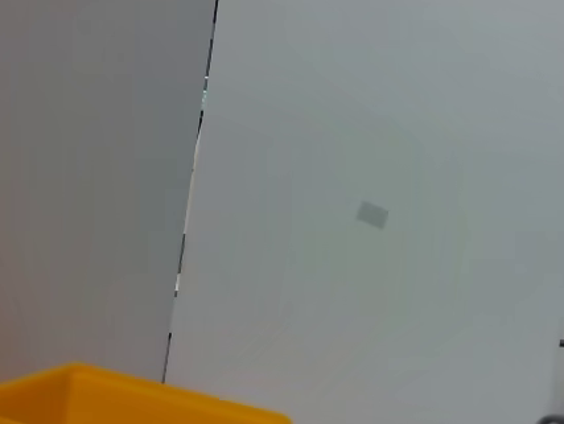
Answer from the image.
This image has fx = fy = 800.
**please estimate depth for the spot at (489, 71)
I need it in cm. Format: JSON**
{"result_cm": 79.6}

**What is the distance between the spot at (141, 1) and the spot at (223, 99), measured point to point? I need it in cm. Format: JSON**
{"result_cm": 16.0}

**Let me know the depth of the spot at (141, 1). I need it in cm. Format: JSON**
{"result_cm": 72.0}

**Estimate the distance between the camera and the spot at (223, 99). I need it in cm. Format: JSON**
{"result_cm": 85.1}

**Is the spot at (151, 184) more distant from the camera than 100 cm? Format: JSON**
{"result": false}

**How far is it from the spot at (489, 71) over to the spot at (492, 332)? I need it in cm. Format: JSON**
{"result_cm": 25.9}

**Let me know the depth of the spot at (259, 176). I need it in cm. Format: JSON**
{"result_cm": 84.5}

